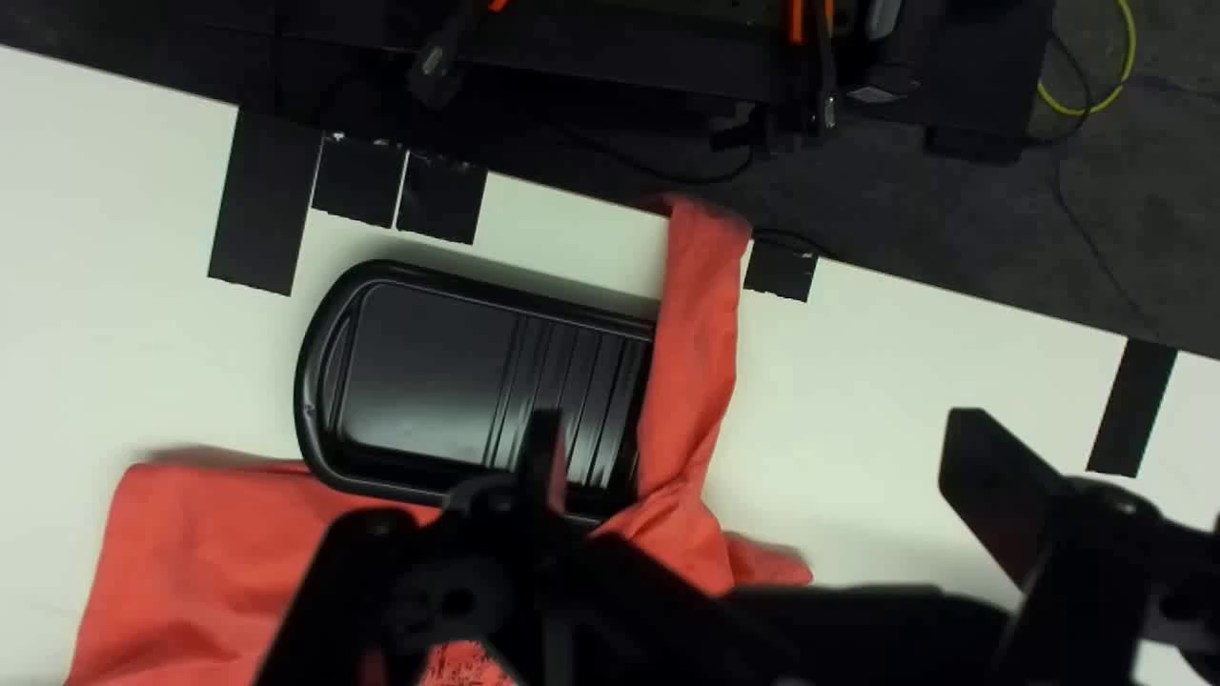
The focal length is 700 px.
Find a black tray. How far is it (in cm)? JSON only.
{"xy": [438, 351], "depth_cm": 47.2}
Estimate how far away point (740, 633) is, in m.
0.08
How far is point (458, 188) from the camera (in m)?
0.45
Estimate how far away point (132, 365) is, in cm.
44.9
